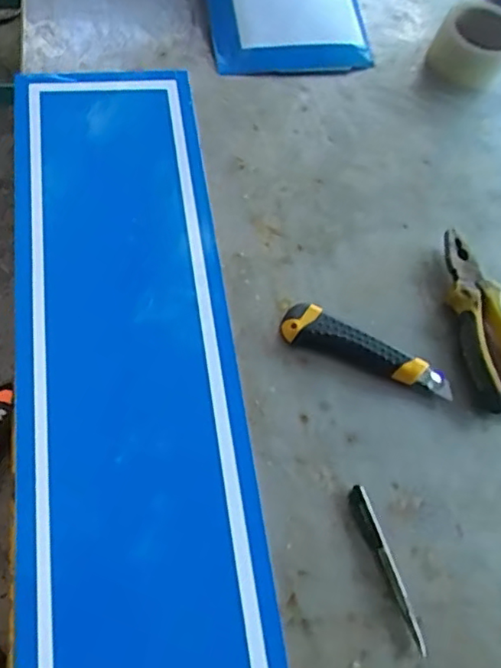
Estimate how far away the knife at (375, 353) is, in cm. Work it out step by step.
Edge pixels: (280, 324), (449, 384)
Real size across the line of sight ~ 16.8 cm
Size in the image = sqrt((449 - 280)**2 + (384 - 324)**2) = 179 px
Focal length ~ 610 px
Depth = focal length * real size / size in the image = 610 * 16.8 / 179 = 57.3 cm
